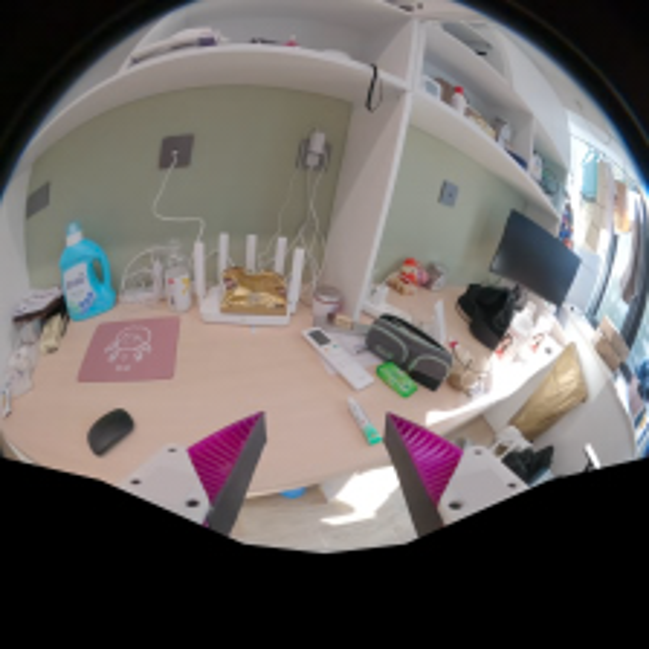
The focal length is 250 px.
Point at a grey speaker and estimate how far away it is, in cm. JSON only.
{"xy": [415, 349], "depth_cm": 49.3}
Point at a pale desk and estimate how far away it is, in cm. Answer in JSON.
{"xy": [247, 392], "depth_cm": 43.3}
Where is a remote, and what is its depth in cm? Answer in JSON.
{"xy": [343, 360], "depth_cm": 52.3}
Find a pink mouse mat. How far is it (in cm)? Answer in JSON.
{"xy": [128, 349], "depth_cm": 43.5}
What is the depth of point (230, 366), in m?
0.474
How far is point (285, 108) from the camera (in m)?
0.477
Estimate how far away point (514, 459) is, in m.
0.959
